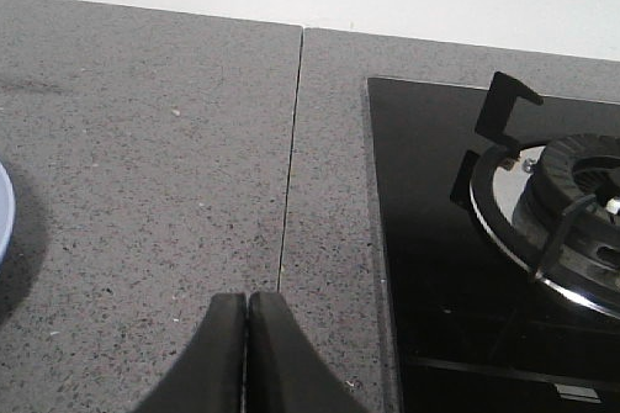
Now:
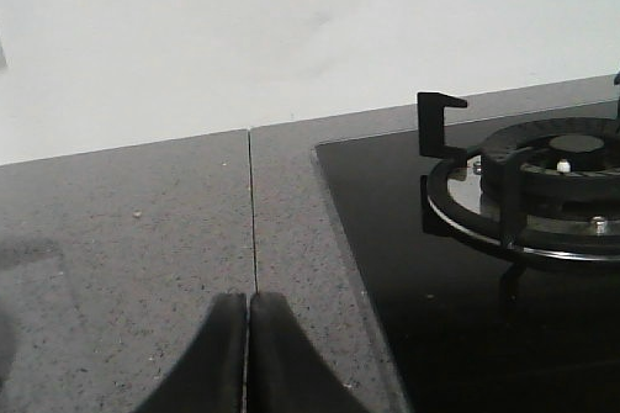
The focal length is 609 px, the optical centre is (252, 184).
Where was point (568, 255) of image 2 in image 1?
[586, 302]
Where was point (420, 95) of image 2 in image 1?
[497, 76]
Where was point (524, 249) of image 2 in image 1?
[545, 280]
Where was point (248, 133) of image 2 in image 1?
[302, 34]
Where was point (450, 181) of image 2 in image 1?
[496, 172]
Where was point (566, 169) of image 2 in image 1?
[616, 210]
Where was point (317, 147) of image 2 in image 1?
[370, 79]
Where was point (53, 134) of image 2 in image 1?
out of view
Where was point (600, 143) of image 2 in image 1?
out of view
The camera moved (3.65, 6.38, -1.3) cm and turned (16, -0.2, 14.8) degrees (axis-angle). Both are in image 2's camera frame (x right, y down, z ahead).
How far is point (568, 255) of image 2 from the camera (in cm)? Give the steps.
Match in image 1: (586, 302)
Lens distortion: small
Corrected for the turn = (586, 302) rotated by (-16, 0.2, -14.8) degrees = (658, 390)
Parallax in y = 390 − 255 = 135 px
Pixels from centre = 390 − 184 = 206 px
Depth = (focal length × move down − pixels from centre × move ahead) ÷ parallax = (609 × 6.38 − 206 × (-1.3)) ÷ 135 = (3885.42 − (-267.8)) ÷ 135 = 4153.22 ÷ 135 = 30.8 cm
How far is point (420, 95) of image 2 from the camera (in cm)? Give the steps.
Match in image 1: (497, 76)
Lens distortion: small
Corrected for the turn = (497, 76) rotated by (-16, 0.2, -14.8) degrees = (480, 187)
Parallax in y = 187 − 95 = 92 px
Pixels from centre = 187 − 184 = 3 px
Depth = (focal length × move down − pixels from centre × move ahead) ÷ parallax = (609 × 6.38 − 3 × (-1.3)) ÷ 92 = (3885.42 − (-3.9)) ÷ 92 = 3889.32 ÷ 92 = 42.3 cm
